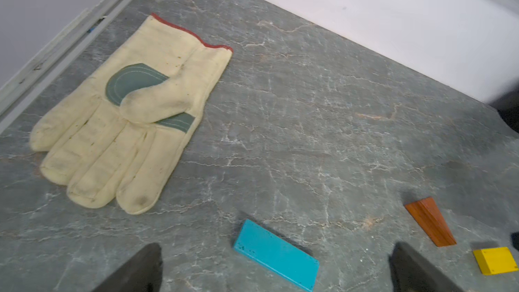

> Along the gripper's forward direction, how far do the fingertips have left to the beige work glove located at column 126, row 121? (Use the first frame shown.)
17.2 centimeters
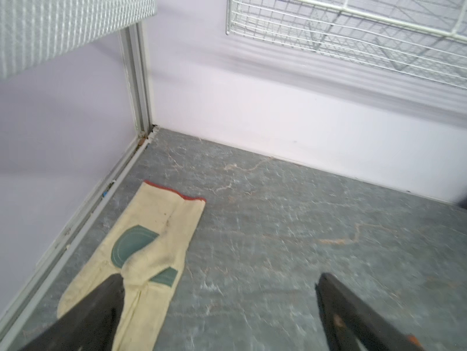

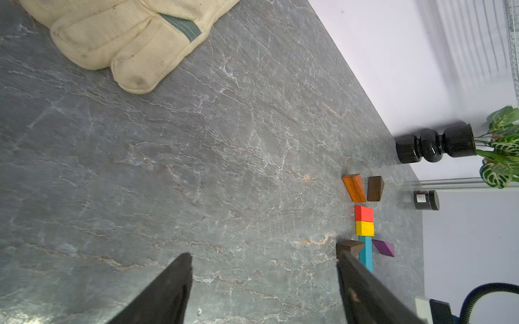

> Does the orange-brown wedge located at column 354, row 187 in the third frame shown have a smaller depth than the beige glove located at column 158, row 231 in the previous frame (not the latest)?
no
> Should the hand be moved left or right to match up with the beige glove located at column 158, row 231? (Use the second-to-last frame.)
left
